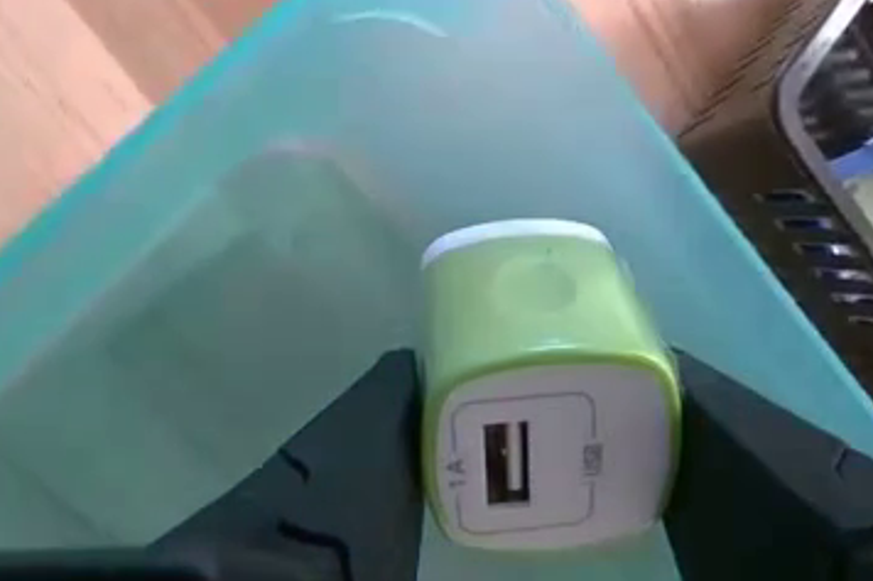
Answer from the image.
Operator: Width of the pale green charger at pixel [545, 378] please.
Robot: 2.8cm
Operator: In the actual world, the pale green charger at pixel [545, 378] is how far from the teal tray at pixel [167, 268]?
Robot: 8.0cm
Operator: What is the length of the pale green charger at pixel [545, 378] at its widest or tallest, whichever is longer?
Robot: 4.1cm
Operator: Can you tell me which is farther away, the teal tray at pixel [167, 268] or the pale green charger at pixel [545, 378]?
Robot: the teal tray
